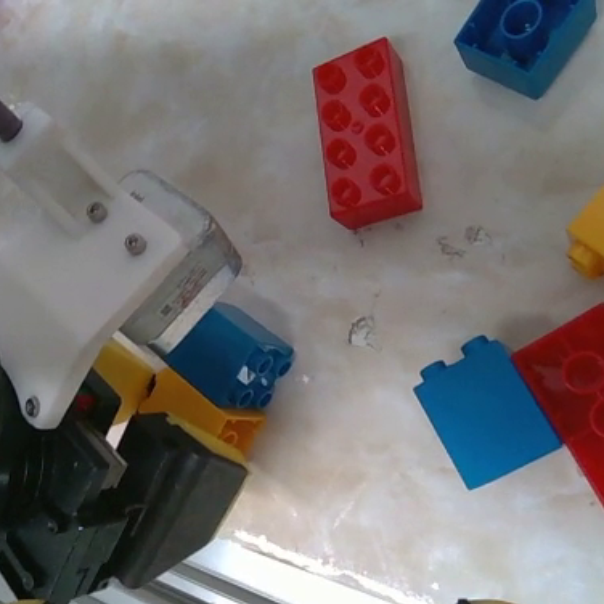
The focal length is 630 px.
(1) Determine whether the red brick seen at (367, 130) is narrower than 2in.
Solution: yes
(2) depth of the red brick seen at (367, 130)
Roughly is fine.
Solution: 9in
